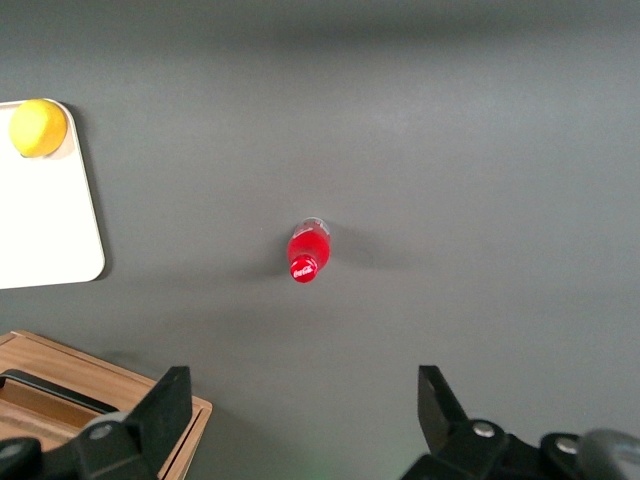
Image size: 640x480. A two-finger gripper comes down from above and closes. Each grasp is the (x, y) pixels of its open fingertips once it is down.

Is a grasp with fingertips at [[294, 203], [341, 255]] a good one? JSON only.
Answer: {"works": false, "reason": "misses"}

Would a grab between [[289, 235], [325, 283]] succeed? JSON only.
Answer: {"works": true}

